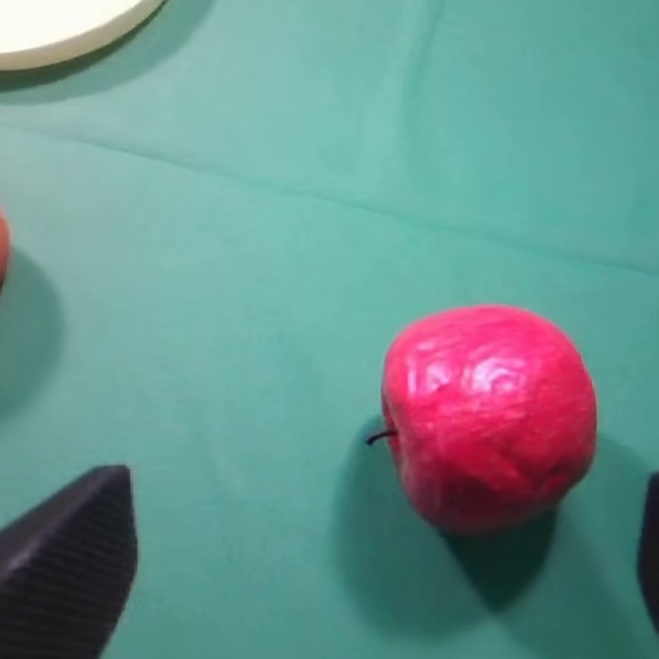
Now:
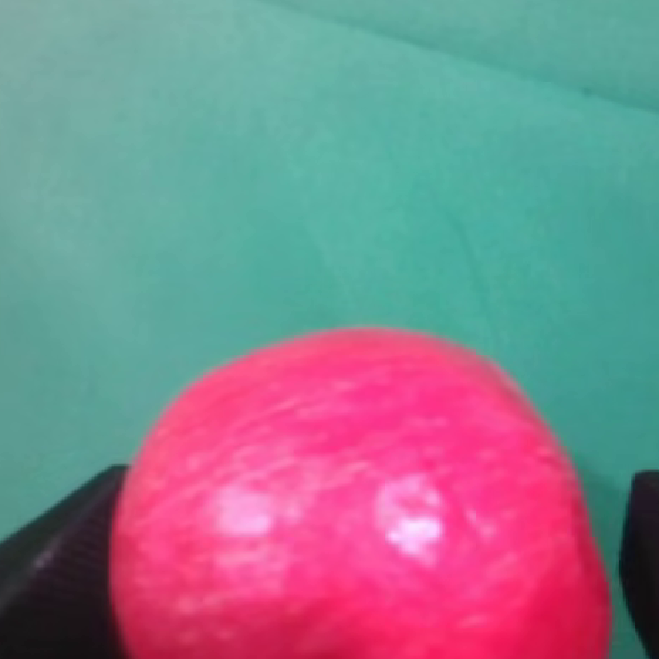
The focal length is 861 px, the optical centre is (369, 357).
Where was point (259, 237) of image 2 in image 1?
[420, 272]
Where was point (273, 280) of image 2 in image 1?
[429, 296]
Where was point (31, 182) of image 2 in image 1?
[288, 240]
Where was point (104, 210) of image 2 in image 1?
[329, 256]
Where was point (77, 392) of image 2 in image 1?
[307, 354]
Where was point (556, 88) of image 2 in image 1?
[598, 199]
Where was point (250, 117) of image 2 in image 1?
[416, 210]
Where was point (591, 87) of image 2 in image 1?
[620, 199]
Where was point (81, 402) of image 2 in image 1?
[310, 359]
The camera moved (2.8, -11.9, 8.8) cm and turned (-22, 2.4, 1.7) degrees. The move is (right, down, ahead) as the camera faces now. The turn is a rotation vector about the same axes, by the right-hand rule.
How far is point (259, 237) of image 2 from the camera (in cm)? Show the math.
In image 1: (420, 272)
Lens distortion: small
Without the rotation = (420, 272) rotated by (22, -2.4, -1.7) degrees = (379, -95)
Disparity in y = -95 − 237 = -332 px
Pixels from centre = -95 − 357 = -452 px
Depth = (focal length × move down − pixels from centre × move ahead) / disparity = (861 × (-11.9) − (-452) × 8.8) / (-332) = (-10245.9 − (-3977.6)) / (-332) = -6268.3 / (-332) = 18.9 cm
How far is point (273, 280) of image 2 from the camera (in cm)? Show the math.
In image 1: (429, 296)
Lens distortion: small
Without the rotation = (429, 296) rotated by (22, -2.4, -1.7) degrees = (390, -65)
Disparity in y = -65 − 280 = -345 px
Pixels from centre = -65 − 357 = -422 px
Depth = (focal length × move down − pixels from centre × move ahead) / disparity = (861 × (-11.9) − (-422) × 8.8) / (-345) = (-10245.9 − (-3713.6)) / (-345) = -6532.3 / (-345) = 18.9 cm
